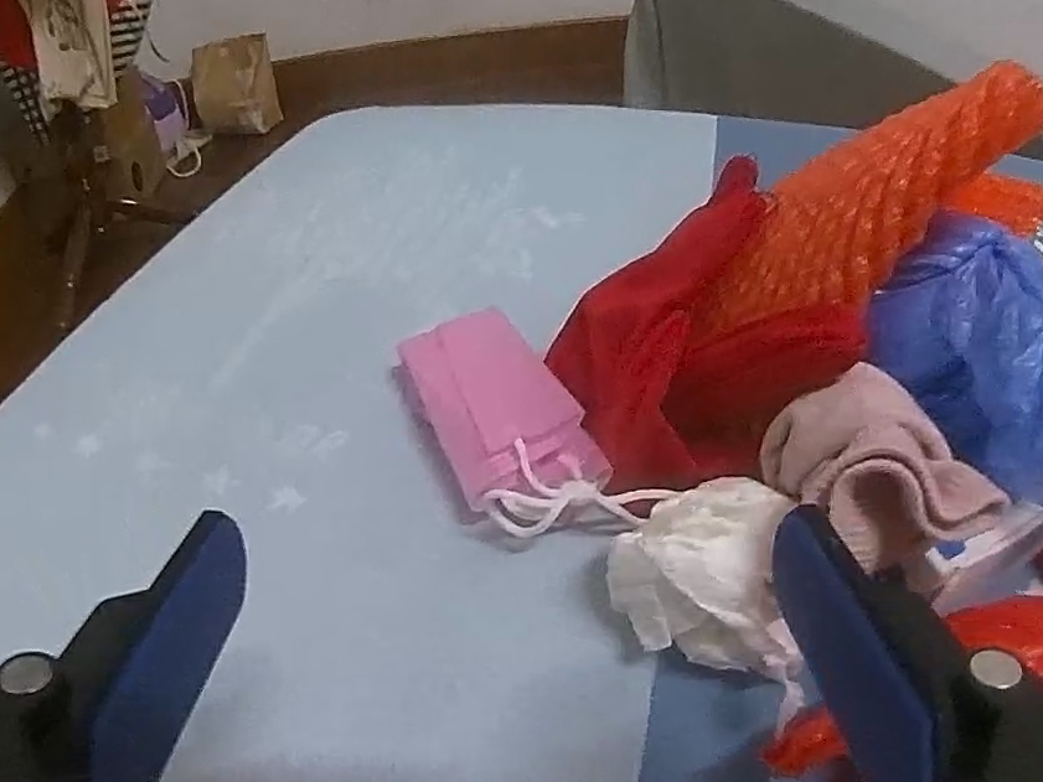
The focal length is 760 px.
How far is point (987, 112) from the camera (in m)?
0.148
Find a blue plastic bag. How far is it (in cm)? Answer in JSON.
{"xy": [966, 321], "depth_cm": 16.1}
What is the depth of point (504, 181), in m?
0.398
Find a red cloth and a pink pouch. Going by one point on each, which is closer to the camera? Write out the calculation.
Red cloth: pixel (677, 412), depth ≈ 20.6 cm
Pink pouch: pixel (484, 389), depth ≈ 23.3 cm
Compare the depths: 20.6 < 23.3
Closer: red cloth
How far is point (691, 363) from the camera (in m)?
0.205
